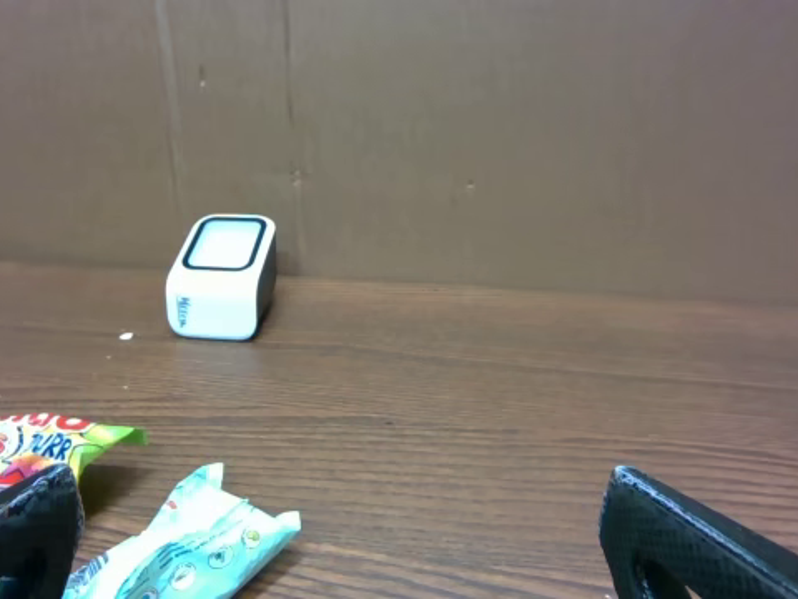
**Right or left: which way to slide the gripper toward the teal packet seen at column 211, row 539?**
Left, I think.

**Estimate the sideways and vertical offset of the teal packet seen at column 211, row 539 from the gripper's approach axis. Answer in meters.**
Move 0.062 meters left and 0.145 meters down.

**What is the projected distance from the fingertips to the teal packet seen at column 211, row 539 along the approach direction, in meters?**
0.117 meters forward.

